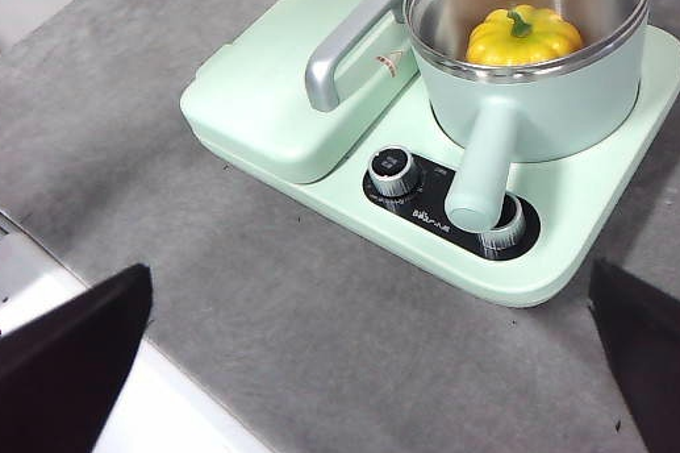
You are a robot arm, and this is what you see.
(1) which way to nudge the arm for the pumpkin at (525, 36), left or right
Solution: right
(2) Forward gap along the gripper's pointing direction between gripper tips and the pumpkin at (525, 36), in cm? Leave out the unit.
Solution: 31.0
